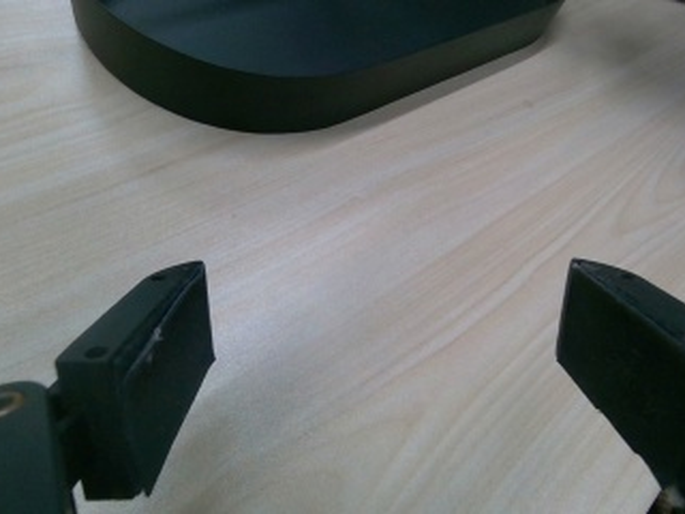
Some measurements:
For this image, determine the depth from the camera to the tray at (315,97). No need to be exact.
approximately 0.18 m
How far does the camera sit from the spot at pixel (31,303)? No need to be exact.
approximately 0.13 m
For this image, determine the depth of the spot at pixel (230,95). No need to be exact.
approximately 0.17 m
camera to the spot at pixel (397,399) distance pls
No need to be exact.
approximately 0.15 m
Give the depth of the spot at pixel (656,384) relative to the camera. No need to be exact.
approximately 0.07 m
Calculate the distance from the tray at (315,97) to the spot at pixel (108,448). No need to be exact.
approximately 0.15 m
